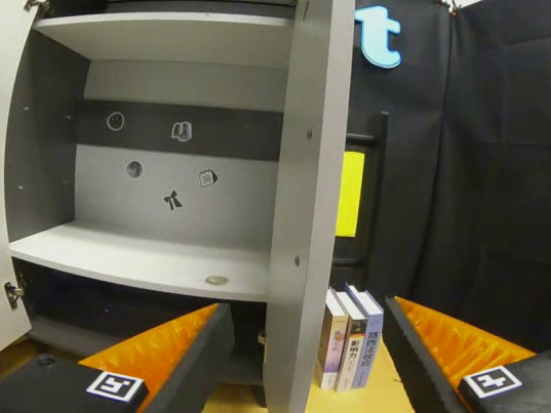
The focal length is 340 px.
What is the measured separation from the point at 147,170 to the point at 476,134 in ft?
3.463

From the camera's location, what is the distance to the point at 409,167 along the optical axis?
1144 millimetres

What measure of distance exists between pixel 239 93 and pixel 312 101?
1.813ft

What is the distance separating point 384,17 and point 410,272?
3.769 feet

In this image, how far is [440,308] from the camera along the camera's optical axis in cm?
111.2

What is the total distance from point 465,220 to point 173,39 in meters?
1.087

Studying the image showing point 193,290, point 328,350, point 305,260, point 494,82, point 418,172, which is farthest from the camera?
point 418,172

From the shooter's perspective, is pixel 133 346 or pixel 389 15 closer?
pixel 133 346

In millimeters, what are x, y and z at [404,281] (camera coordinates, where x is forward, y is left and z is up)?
(1262, -522, -367)

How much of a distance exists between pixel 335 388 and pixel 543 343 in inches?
24.97

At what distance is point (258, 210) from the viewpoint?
791mm

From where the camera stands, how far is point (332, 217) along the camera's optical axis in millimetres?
202

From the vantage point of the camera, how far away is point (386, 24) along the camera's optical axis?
98.7 cm

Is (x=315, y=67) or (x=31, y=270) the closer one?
(x=315, y=67)

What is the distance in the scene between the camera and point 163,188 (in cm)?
75.0

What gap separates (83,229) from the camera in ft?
2.192

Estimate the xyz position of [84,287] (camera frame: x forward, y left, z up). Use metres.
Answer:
(0.739, 0.496, -0.257)

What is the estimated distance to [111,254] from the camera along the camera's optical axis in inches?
21.98

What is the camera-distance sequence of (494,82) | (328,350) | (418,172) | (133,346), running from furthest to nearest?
1. (418,172)
2. (494,82)
3. (328,350)
4. (133,346)

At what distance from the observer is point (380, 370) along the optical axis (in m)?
0.705

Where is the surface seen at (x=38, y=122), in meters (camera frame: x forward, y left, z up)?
(0.506, 0.471, 0.162)

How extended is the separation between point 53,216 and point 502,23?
5.010ft
